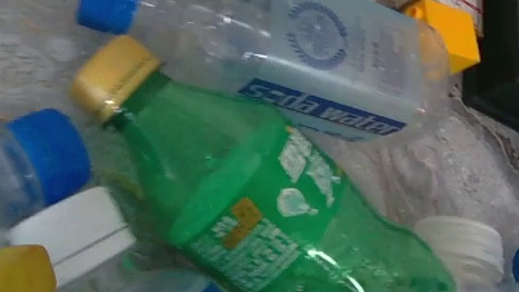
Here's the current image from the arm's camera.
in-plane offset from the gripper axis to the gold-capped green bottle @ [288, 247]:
0.4 centimeters left and 4.5 centimeters down
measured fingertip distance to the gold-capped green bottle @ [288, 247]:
7.0 centimeters
